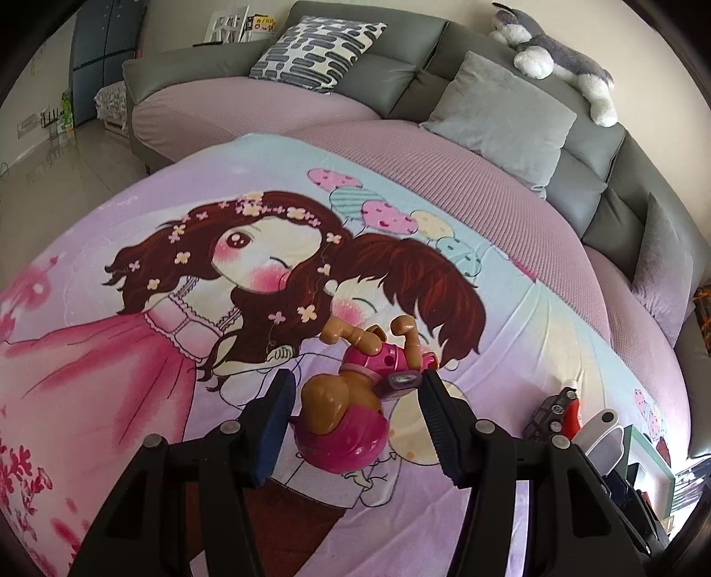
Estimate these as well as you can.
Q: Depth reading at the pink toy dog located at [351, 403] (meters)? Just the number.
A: 0.100
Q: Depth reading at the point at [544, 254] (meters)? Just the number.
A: 0.385
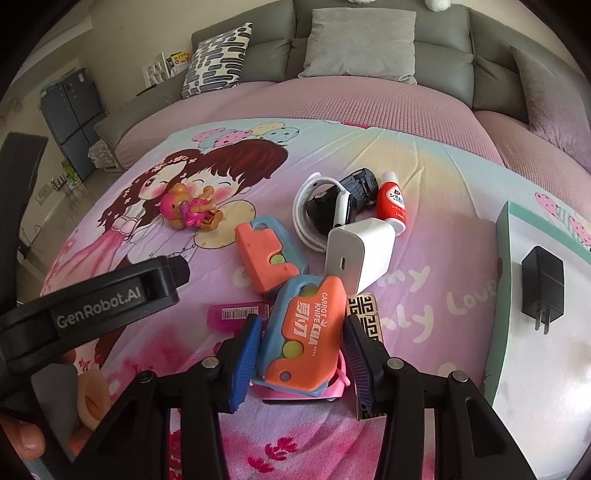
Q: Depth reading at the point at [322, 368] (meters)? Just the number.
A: 0.095
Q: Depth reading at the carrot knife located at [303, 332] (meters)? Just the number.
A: 0.105
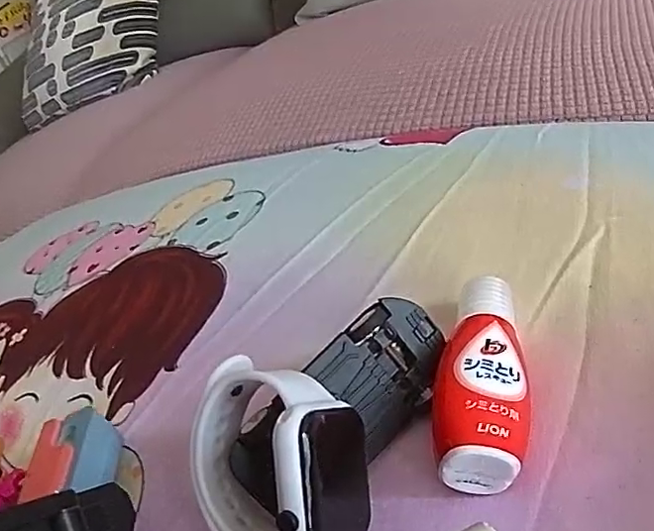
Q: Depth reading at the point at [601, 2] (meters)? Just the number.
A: 0.485
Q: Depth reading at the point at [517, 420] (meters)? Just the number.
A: 0.150
